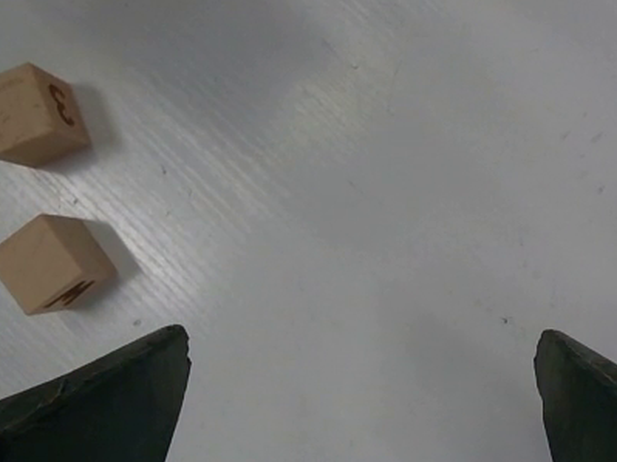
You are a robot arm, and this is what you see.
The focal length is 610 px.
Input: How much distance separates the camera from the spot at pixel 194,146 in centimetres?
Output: 27.7
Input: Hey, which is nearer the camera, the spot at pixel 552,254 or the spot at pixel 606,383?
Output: spot at pixel 606,383
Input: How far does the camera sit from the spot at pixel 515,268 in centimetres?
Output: 25.6
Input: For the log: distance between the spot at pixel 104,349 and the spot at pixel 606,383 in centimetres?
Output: 23.0
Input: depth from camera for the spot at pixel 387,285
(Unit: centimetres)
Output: 26.3
